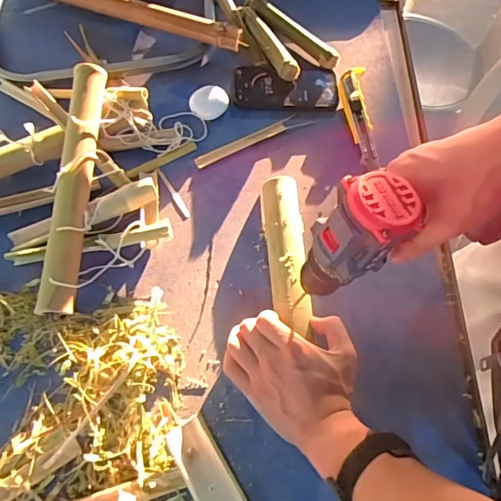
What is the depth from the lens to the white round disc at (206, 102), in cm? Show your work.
Edges: (188, 102), (229, 102)
Physical size across the view ≈ 5.6 cm
Size in pixels = 229 − 188 = 41 px
Focal length ≈ 450 px
Depth = focal length × physical size / size in pixels = 450 × 5.6 / 41 = 61.5 cm
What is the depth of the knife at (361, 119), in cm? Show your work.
Edges: (353, 68), (368, 171)
Physical size across the view ≈ 14.3 cm
Size in pixels = √((368 − 353)² + (171 − 68)²) = 104 px
Depth = focal length × physical size / size in pixels = 450 × 14.3 / 104 = 61.9 cm
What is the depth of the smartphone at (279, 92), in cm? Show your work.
Edges: (233, 88), (337, 89)
Physical size across the view ≈ 14.8 cm
Size in pixels = √((337 − 233)² + (89 − 88)²) = 104 px
Depth = focal length × physical size / size in pixels = 450 × 14.8 / 104 = 64.0 cm
